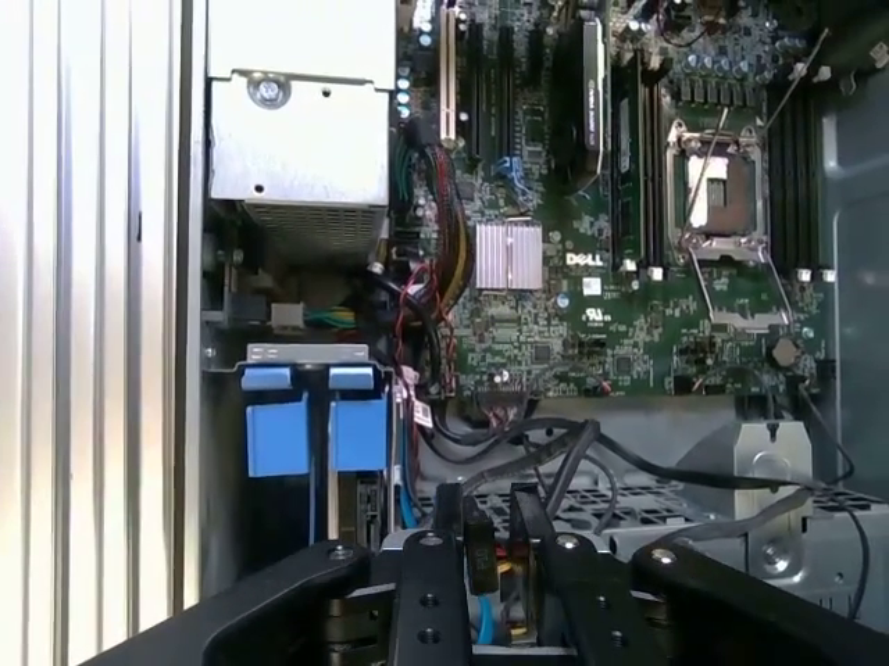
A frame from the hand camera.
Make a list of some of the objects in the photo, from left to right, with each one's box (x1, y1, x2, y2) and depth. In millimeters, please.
silver heatsink: [208, 0, 396, 265], 196 mm
blue drive bracket: [242, 366, 310, 477], 199 mm
blue drive bracket: [328, 366, 389, 472], 204 mm
black cable: [365, 271, 443, 390], 274 mm
green motherboard: [442, 0, 832, 397], 370 mm
black RAM slot: [460, 22, 489, 161], 357 mm
silver heatsink: [475, 218, 543, 290], 352 mm
black RAM slot: [496, 26, 515, 158], 363 mm
black cable: [597, 433, 825, 490], 297 mm
black RAM slot: [640, 75, 667, 266], 376 mm
CPU socket: [665, 118, 792, 332], 389 mm
black RAM slot: [768, 86, 821, 276], 400 mm
black cable: [829, 493, 871, 620], 302 mm

